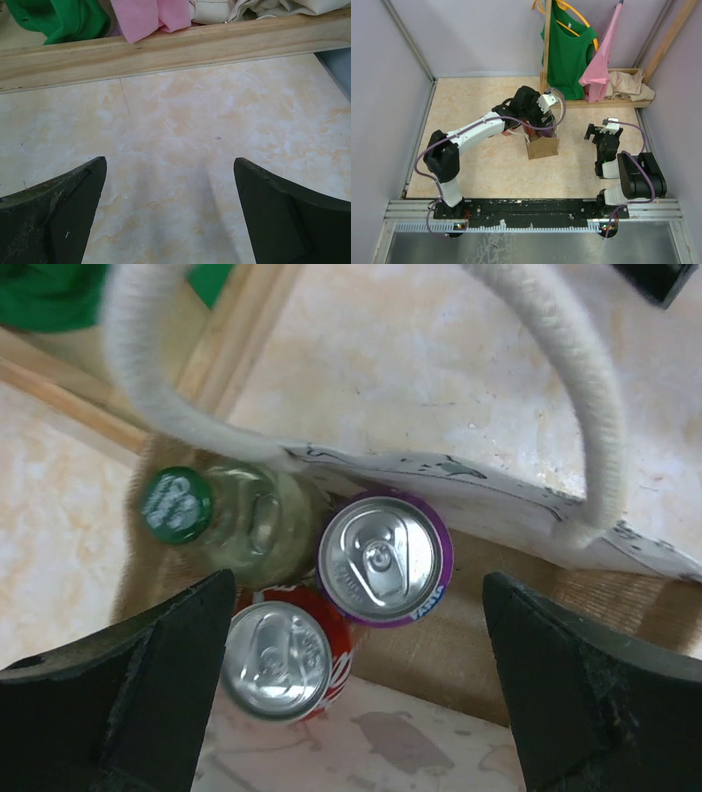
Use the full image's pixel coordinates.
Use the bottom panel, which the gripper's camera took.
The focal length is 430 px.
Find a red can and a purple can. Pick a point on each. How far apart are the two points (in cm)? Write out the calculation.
Red can: pixel (281, 661), depth ≈ 18.8 cm
Purple can: pixel (384, 559), depth ≈ 18.6 cm
Offset in the image plane ≈ 6.4 cm
Depth offset = 18.8 − 18.6 = 0.2 cm
Total distance = √(offset in the image plane² + depth offset²) = √(6.4² + 0.2²) = 6.4 cm
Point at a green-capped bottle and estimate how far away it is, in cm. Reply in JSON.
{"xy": [178, 502], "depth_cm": 14.2}
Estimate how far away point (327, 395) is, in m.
0.31
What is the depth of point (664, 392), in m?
0.28
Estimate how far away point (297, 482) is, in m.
0.19
